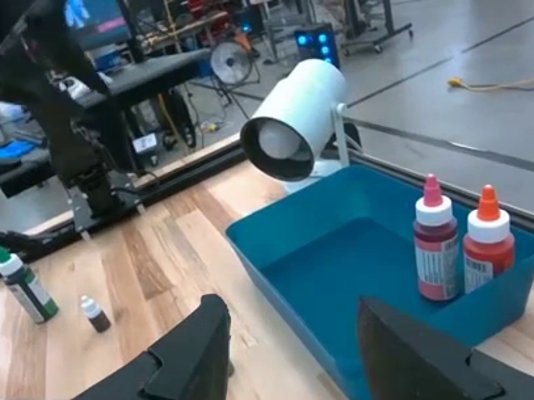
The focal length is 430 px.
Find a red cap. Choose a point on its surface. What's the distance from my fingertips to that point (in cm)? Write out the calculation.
Where the fingertips would meet: pixel (294, 311), depth ≈ 10.9 cm
Red cap: pixel (490, 205), depth ≈ 30.7 cm
Forward = object depth - fingertip depth = 30.7 - 10.9 = 19.8 cm
Right of the fingertips ≈ 16.0 cm
Down from the fingertips ≈ -4.3 cm
Straight-line distance = √(forward² + right² + down²) = √(19.8² + 16.0² + (-4.3)²) = 25.8 cm
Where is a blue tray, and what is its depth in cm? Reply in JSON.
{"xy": [323, 244], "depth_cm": 52.6}
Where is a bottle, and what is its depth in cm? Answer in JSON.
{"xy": [437, 234], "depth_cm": 35.1}
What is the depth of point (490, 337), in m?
0.346
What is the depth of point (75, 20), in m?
1.176
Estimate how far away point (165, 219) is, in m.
0.724
